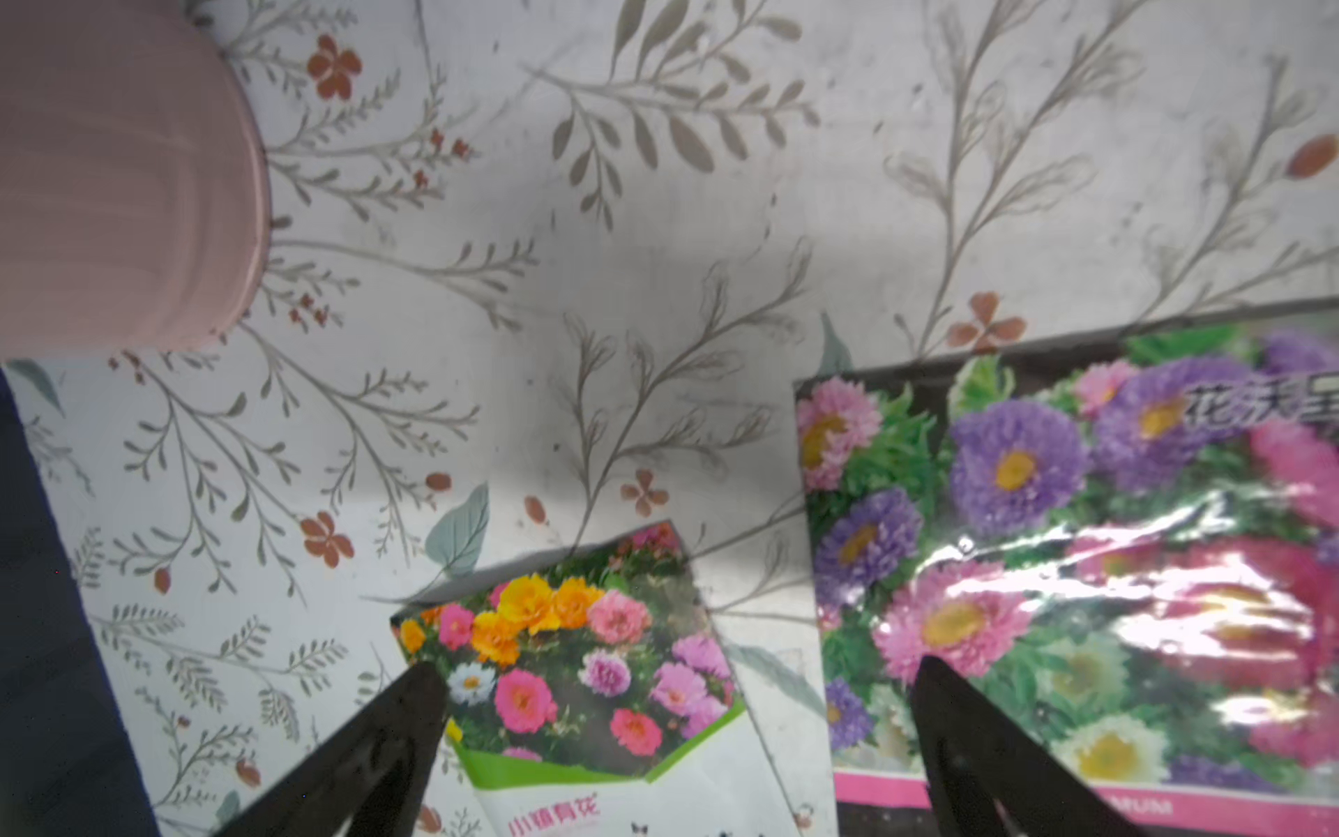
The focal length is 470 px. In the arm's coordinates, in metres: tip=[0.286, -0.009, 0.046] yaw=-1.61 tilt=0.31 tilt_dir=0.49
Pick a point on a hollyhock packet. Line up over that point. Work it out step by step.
Hollyhock packet: at (602, 736)
Spot straight below the gripper: (688, 592)
Gap right in the image ≈ -0.028 m
Gap up in the image ≈ -0.050 m
Image right, in the arm's axes = (cos(yaw), sin(yaw)) = (cos(-1.61), sin(-1.61)) = (-0.039, -0.999)
Image up, in the arm's axes = (-sin(yaw), cos(yaw)) = (0.999, -0.039)
Move = gap right × image right + gap up × image up = -0.028 × (-0.039, -0.999) + (-0.050) × (0.999, -0.039) = (-0.049, 0.030) m
New position = tip + move = (0.286, -0.009) + (-0.049, 0.030) = (0.237, 0.021) m
Length of the move = √((-0.049)² + 0.030²) = 0.057 m
Lined up before moving (within 0.02 m)? 0.057 ≥ 0.02, so no
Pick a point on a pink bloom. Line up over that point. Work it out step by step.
Pink bloom: at (839, 416)
Spot straight below the gripper: (688, 592)
Gap right in the image ≈ 0.035 m
Gap up in the image ≈ 0.046 m
Image right, in the arm's axes = (cos(yaw), sin(yaw)) = (cos(-1.61), sin(-1.61)) = (-0.039, -0.999)
Image up, in the arm's axes = (-sin(yaw), cos(yaw)) = (0.999, -0.039)
Move = gap right × image right + gap up × image up = 0.035 × (-0.039, -0.999) + 0.046 × (0.999, -0.039) = (0.045, -0.037) m
New position = tip + move = (0.286, -0.009) + (0.045, -0.037) = (0.331, -0.046) m
Length of the move = √(0.045² + (-0.037)²) = 0.058 m
Lined up before moving (within 0.02 m)? 0.058 ≥ 0.02, so no
